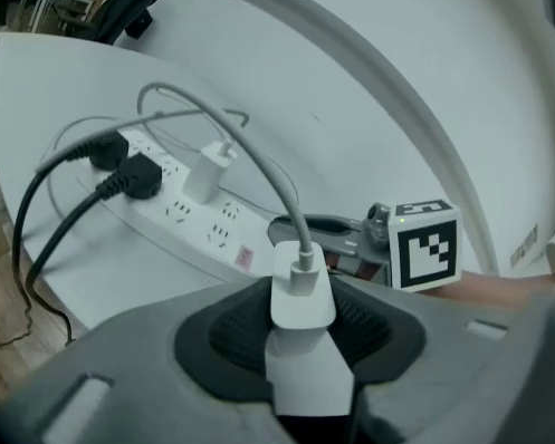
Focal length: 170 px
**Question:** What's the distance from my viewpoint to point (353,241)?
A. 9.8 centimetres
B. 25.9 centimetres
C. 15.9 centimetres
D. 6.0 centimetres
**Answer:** C. 15.9 centimetres

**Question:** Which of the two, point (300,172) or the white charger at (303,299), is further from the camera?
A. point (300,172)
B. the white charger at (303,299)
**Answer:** A. point (300,172)

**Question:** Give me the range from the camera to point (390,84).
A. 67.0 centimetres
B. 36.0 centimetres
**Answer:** A. 67.0 centimetres

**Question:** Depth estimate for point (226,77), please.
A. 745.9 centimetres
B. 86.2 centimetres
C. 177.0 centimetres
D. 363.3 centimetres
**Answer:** B. 86.2 centimetres

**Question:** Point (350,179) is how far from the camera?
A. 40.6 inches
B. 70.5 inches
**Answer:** A. 40.6 inches

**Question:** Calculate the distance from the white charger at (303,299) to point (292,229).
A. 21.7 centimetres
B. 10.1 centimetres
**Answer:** B. 10.1 centimetres

